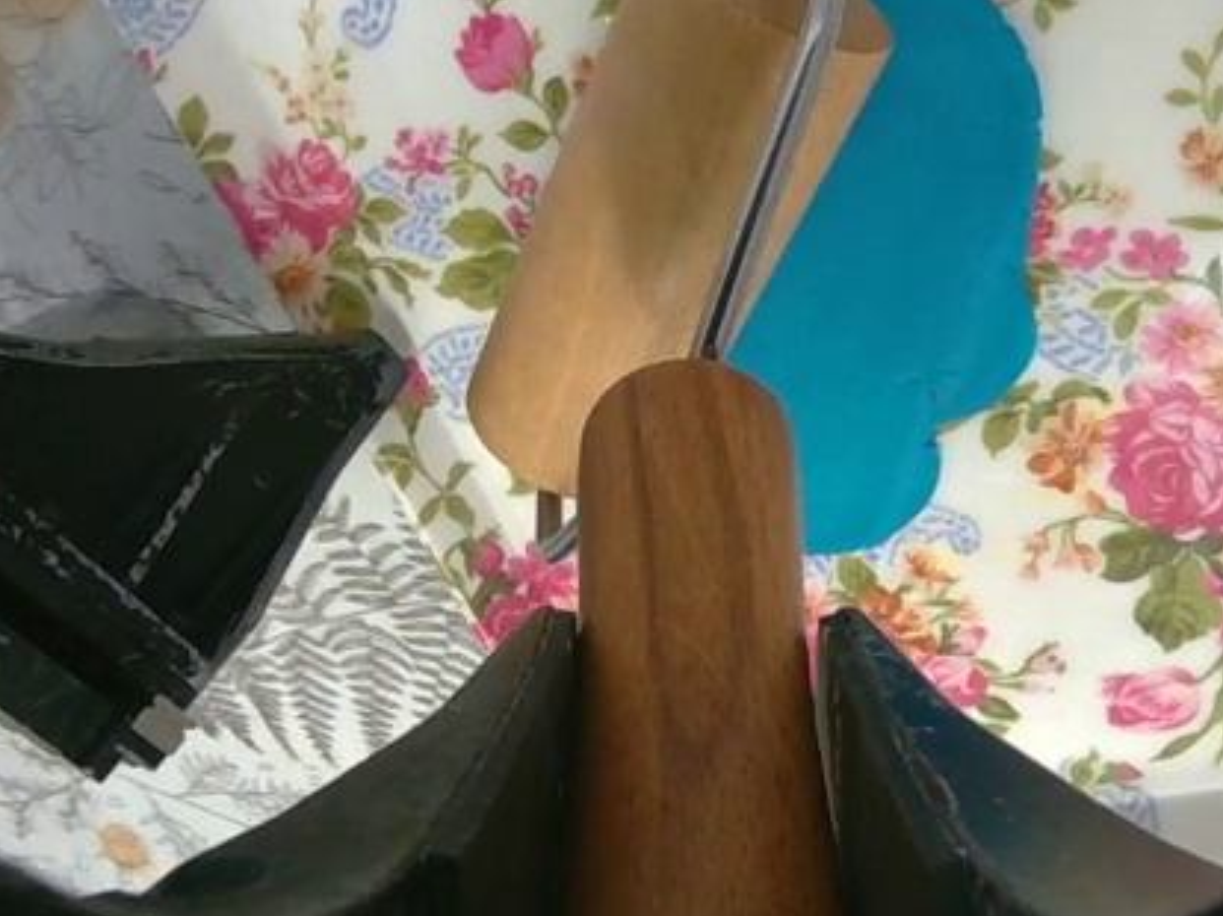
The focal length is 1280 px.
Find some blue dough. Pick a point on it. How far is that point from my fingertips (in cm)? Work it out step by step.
Where the fingertips would meet: at (706, 638), depth ~ 14.9 cm
Blue dough: at (887, 341), depth ~ 23.6 cm
Forward = object depth - fingertip depth = 23.6 - 14.9 = 8.7 cm
Right of the fingertips ~ 3.3 cm
Down from the fingertips ~ -4.4 cm
Distance = sqrt(forward**2 + right**2 + down**2) = sqrt(8.7**2 + 3.3**2 + (-4.4)**2) = 10.3 cm
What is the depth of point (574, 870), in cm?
11.5
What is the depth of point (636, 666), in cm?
12.4
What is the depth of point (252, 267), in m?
0.283
